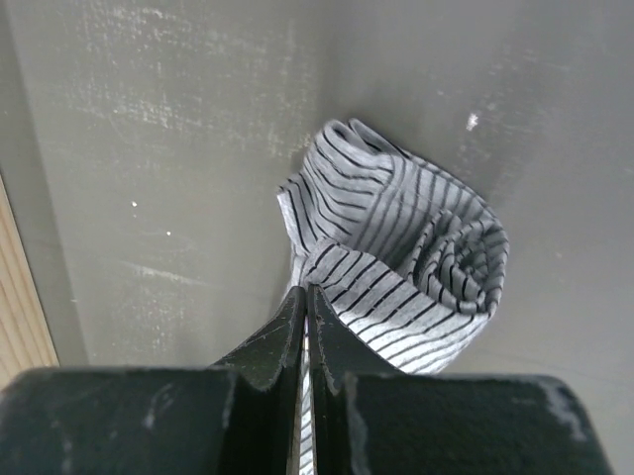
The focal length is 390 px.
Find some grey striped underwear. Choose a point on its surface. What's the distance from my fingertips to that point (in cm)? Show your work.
Where the fingertips would meet: at (307, 293), depth ≈ 14.9 cm
Grey striped underwear: at (403, 249), depth ≈ 16.6 cm
Ahead = object depth − fingertip depth = 16.6 − 14.9 = 1.7 cm
Right of the fingertips ≈ 4.1 cm
Down from the fingertips ≈ -1.6 cm
Straight-line distance = √(ahead² + right² + down²) = √(1.7² + 4.1² + (-1.6)²) = 4.7 cm
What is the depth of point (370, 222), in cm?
16.2
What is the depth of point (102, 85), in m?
0.16
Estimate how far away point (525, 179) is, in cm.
15.8
